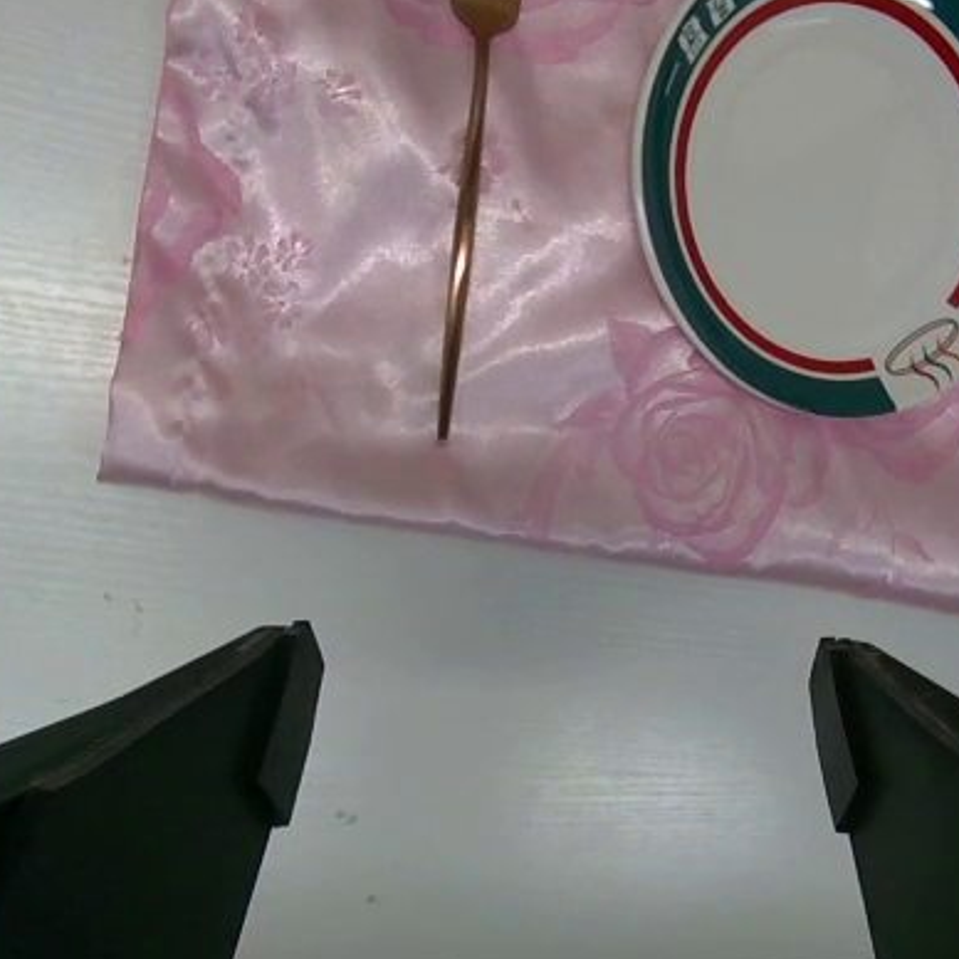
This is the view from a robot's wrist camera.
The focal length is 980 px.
Would the hand remain short of the plate located at (849, 166) following a 8 inches forward move along its axis? Return a boolean.
true
Along the gripper's pointing direction, how far is the fingertip plane from the cloth located at (278, 379)?
7.7 inches
How far left or right should I steer the arm to line up with the cloth located at (278, 379)?
4.6 inches to the left
Lateral offset, tool tip to the plate located at (849, 166)?
4.4 inches to the right
